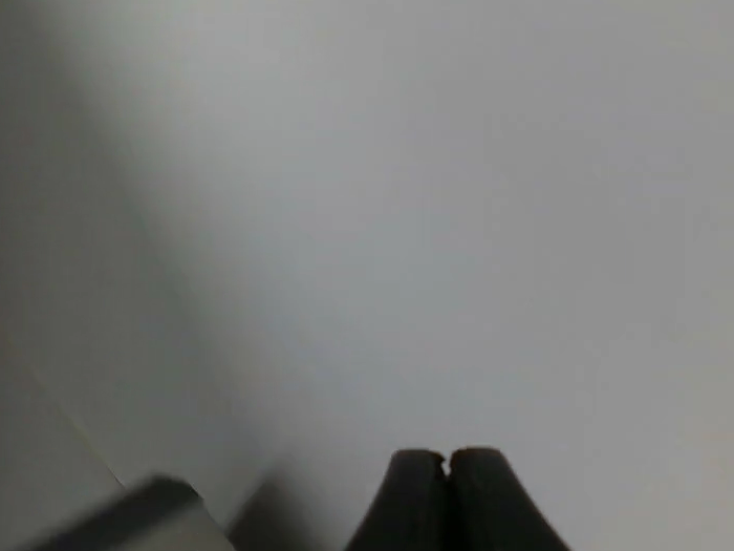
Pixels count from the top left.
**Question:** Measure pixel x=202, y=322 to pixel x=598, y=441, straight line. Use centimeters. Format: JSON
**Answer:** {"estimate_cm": 22.0}

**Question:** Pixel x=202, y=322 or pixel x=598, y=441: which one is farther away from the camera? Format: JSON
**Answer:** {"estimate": "pixel x=202, y=322"}

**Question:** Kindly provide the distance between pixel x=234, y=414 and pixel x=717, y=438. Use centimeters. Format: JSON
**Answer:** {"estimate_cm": 25.5}

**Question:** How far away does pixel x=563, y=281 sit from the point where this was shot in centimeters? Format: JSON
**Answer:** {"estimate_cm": 30.9}

